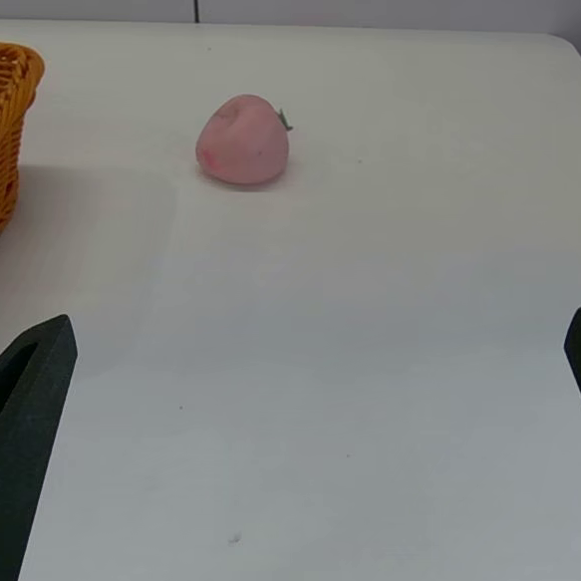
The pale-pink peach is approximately 5.8 cm in width.
